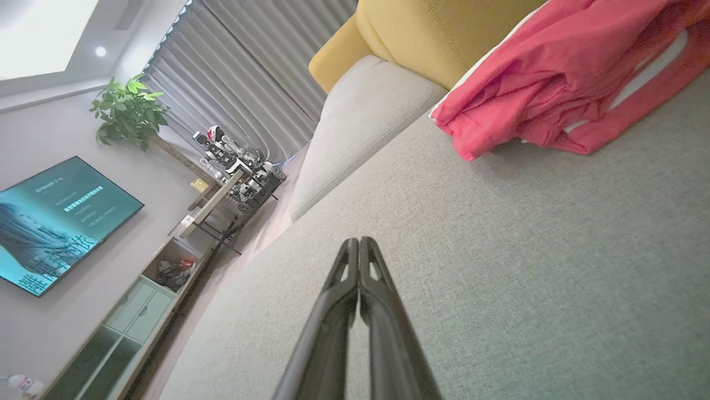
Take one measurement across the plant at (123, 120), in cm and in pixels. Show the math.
Physical size ≈ 76.7 cm
Edges: (105, 143), (147, 91)
Size in the image = √((147 - 105)² + (143 - 91)²) = 67 px
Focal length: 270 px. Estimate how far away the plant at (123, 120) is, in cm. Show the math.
Depth = focal length · physical size / size in the image = 270 · 76.7 / 67 = 309.1 cm
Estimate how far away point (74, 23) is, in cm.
245.9
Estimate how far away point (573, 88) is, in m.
0.180
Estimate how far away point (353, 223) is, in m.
0.364
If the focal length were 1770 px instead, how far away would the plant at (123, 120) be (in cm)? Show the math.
Depth = focal length · physical size / size in the image = 1770 · 76.7 / 67 = 2026.3 cm
